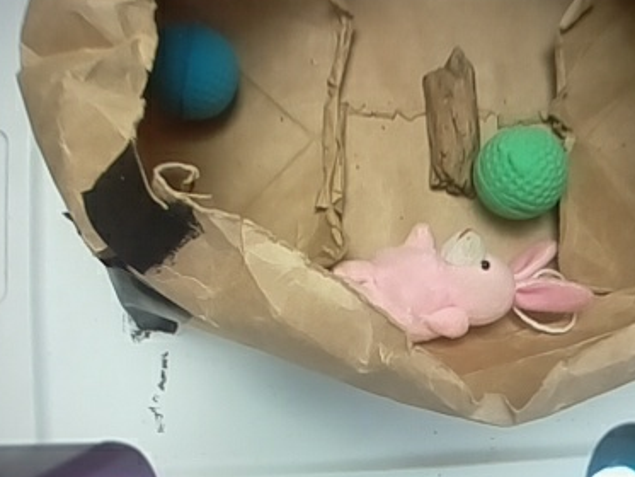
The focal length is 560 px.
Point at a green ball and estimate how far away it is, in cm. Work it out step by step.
Location: (520, 172)
Endpoints: (472, 172), (567, 172)
Apparent size = 567 − 472 = 95 px
Real size ≈ 3.9 cm
Distance = focal length × real size ÷ apparent size = 560 × 3.9 ÷ 95 = 23.0 cm
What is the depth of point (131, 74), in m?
0.161
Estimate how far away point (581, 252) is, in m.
0.253
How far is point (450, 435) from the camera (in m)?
0.255
